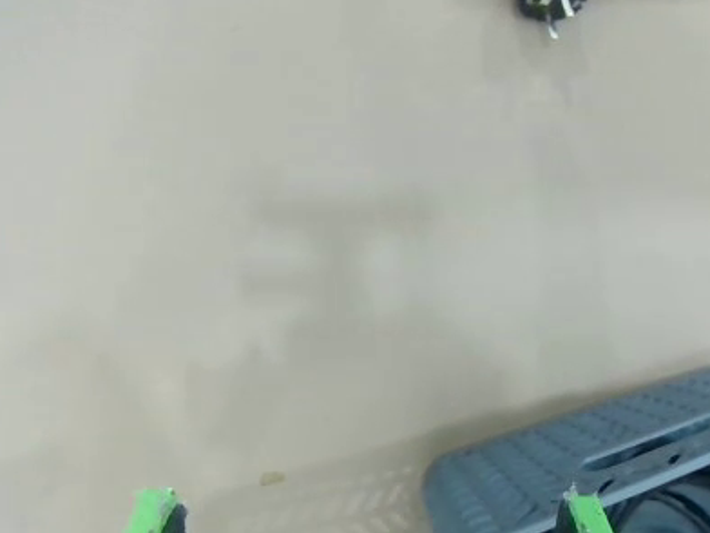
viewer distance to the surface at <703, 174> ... 34.8 centimeters.
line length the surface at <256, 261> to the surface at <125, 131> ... 9.6 centimeters.
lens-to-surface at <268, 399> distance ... 32.7 centimeters.
